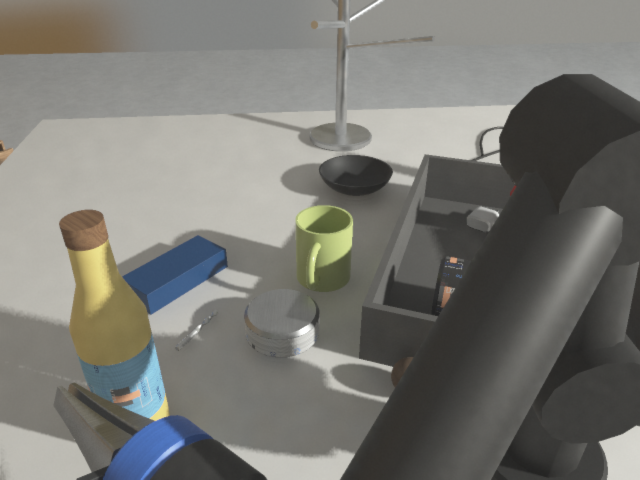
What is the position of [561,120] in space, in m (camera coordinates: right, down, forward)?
(0.133, -0.066, 0.295)

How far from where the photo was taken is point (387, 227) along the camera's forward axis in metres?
0.82

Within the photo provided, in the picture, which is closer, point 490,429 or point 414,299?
point 490,429

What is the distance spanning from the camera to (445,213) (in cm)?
85.0

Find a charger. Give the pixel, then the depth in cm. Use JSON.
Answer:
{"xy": [482, 219], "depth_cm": 79.5}

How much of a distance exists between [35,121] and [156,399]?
3317 millimetres

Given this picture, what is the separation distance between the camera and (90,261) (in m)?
0.39

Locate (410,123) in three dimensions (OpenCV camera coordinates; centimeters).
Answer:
(20.1, -25.8, 118.9)

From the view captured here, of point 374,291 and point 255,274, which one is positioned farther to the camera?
point 255,274

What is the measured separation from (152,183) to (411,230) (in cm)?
46.0

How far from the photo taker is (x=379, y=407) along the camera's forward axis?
53.3 centimetres

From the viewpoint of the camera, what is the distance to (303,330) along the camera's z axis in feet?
1.89

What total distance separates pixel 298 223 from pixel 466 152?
52.9 centimetres

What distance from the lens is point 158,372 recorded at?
472mm

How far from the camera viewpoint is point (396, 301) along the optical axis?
666mm

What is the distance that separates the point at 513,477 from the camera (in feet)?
1.42

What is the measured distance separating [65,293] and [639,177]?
64.3 cm

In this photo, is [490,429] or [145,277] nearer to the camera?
[490,429]
